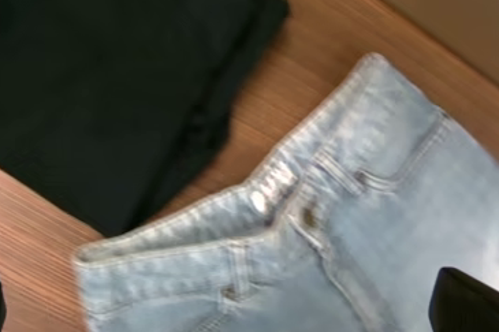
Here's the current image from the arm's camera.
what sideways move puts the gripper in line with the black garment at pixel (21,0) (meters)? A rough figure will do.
left: 0.15 metres
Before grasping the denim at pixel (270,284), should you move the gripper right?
yep
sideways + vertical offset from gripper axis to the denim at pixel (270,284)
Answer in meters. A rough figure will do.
right: 0.04 metres and down: 0.18 metres
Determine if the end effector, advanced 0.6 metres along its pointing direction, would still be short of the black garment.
nope
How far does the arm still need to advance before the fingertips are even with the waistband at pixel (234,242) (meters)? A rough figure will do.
around 0.18 metres
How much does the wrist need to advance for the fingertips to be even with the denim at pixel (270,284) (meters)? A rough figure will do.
around 0.18 metres
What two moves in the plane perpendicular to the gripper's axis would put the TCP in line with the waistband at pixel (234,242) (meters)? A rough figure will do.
right: 0.01 metres and down: 0.13 metres
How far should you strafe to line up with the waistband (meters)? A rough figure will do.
right: 0.01 metres
